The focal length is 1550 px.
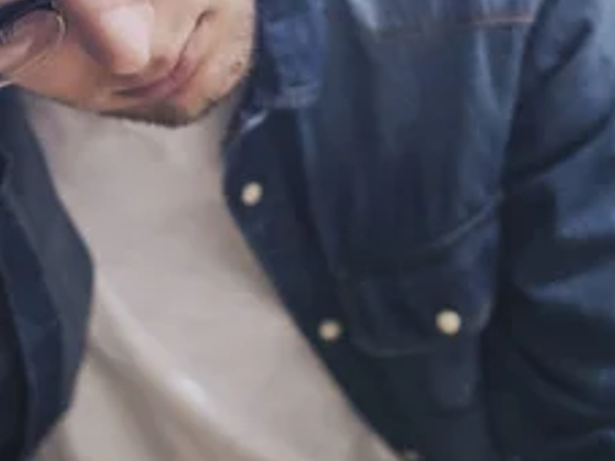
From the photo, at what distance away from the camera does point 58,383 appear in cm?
84

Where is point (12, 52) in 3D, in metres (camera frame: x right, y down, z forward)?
(-0.12, -0.07, 0.66)

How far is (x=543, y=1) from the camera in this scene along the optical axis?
2.54 ft

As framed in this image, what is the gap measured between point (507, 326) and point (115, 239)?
0.21m

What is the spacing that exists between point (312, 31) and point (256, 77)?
37 mm

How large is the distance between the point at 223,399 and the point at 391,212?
0.14 metres

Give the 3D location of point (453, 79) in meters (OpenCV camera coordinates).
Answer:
(0.07, -0.08, 0.77)

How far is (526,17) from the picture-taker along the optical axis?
2.52 feet

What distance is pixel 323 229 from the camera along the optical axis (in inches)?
31.5

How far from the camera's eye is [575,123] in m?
0.77

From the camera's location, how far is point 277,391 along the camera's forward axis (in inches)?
33.8

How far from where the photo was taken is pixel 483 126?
77 centimetres

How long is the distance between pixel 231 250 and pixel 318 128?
0.29 feet

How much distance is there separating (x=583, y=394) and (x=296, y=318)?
158 millimetres

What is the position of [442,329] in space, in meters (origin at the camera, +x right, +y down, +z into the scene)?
(0.07, 0.05, 0.79)

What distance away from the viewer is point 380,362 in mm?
816

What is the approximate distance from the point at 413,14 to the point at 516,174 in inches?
3.8

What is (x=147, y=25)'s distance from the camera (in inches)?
26.1
